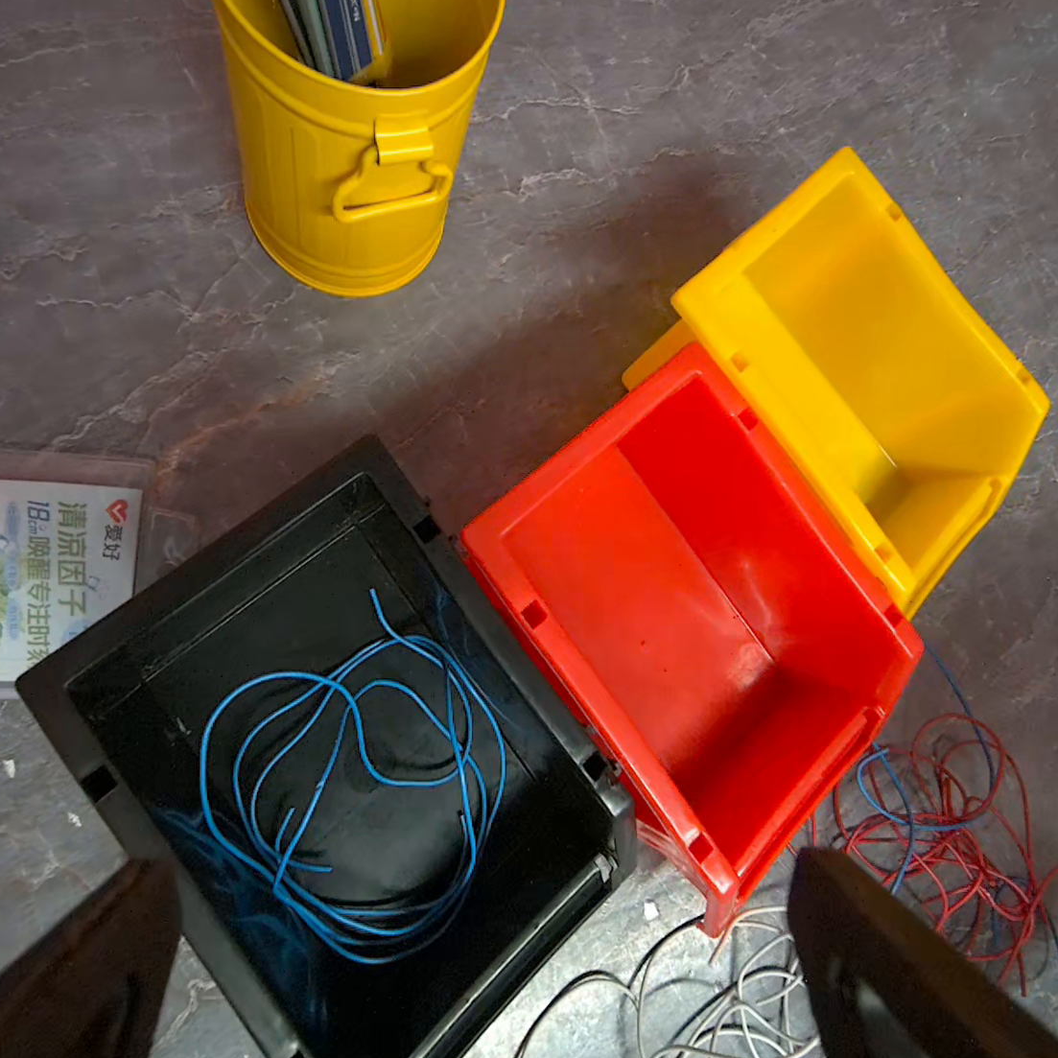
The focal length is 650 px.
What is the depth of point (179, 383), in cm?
27.4
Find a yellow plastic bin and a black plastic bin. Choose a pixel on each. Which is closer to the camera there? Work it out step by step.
Yellow plastic bin: pixel (867, 348), depth ≈ 32.3 cm
Black plastic bin: pixel (552, 744), depth ≈ 21.3 cm
Compare the depths: 21.3 < 32.3
Closer: black plastic bin
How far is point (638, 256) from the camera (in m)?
0.340
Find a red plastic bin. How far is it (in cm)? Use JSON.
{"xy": [666, 587], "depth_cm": 30.7}
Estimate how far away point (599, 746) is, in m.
0.211
